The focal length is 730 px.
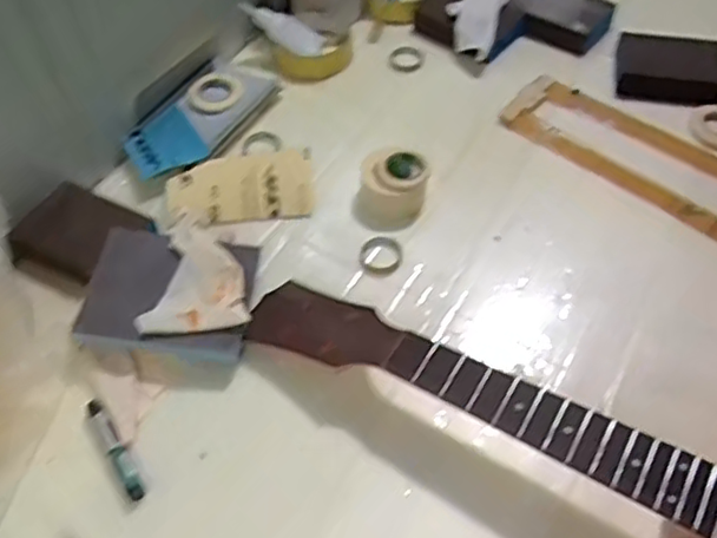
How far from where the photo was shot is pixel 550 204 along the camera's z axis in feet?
1.98

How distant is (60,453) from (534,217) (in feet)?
1.31

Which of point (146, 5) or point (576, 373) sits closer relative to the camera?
point (576, 373)

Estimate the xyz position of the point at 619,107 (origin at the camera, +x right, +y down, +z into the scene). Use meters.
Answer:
(0.246, -0.152, 0.685)

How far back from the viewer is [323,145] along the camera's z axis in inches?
26.45

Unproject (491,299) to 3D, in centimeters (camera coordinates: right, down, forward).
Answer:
(10.4, 2.4, 57.0)

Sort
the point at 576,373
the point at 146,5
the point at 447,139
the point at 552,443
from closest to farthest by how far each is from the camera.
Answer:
1. the point at 552,443
2. the point at 576,373
3. the point at 447,139
4. the point at 146,5

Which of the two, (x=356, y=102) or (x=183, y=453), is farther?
(x=356, y=102)

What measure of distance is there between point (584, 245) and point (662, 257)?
0.06m

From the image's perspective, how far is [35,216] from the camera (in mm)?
601

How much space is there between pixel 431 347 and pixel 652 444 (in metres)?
0.15

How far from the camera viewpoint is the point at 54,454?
1.624 feet

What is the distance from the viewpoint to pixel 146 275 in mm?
548

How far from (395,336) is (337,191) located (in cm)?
17.3

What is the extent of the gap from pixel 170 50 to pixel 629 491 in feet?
1.99

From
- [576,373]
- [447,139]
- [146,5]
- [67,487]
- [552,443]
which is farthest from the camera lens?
[146,5]

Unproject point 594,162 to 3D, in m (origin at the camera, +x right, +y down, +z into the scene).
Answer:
(0.208, -0.094, 0.639)

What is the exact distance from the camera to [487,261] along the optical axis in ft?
1.94

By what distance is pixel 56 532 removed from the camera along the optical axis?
467 millimetres

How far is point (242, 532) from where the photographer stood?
468mm

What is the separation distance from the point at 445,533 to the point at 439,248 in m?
0.23

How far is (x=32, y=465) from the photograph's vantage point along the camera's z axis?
1.615 feet

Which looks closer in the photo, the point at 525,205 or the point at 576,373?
the point at 576,373
